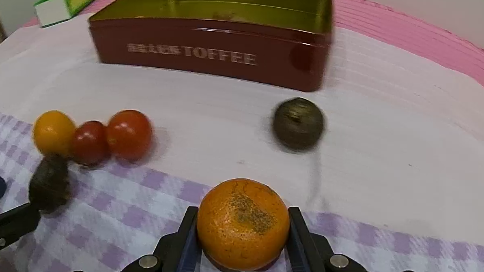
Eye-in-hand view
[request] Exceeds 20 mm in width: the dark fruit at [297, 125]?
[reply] yes
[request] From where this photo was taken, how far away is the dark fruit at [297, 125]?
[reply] 142 mm
